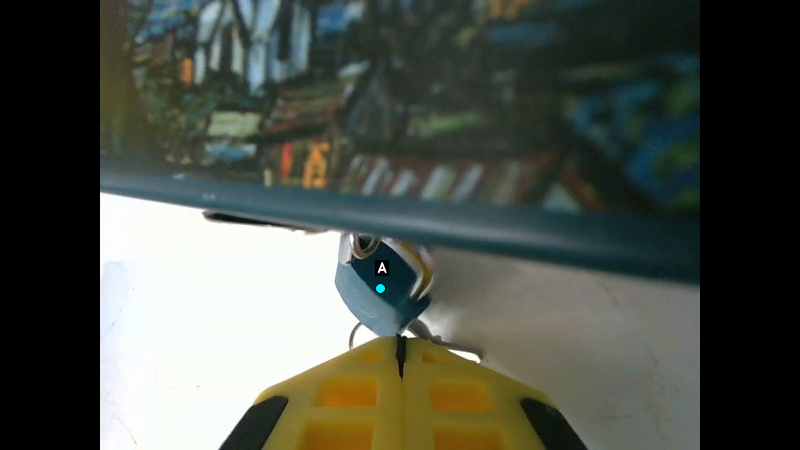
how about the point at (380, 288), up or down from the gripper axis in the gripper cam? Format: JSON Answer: {"answer": "up"}
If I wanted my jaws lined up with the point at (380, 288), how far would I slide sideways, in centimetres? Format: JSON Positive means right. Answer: {"right_cm": -0.6}
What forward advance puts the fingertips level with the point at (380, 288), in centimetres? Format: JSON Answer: {"answer_cm": 0.7}
